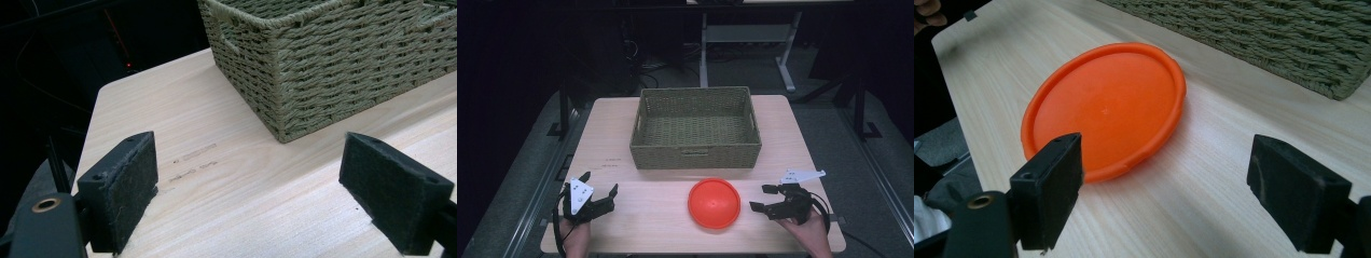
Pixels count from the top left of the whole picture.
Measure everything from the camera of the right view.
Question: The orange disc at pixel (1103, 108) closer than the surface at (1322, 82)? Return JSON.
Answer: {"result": false}

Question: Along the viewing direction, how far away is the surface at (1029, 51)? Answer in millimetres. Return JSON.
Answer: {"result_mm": 329}

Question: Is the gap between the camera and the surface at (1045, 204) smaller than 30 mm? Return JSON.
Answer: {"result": false}

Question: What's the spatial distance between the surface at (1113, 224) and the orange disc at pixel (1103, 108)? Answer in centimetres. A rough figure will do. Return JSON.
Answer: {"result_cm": 10}

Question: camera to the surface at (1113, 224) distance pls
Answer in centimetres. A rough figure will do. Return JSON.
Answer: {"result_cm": 16}

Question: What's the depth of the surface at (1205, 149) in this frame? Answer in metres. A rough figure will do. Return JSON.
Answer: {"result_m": 0.17}

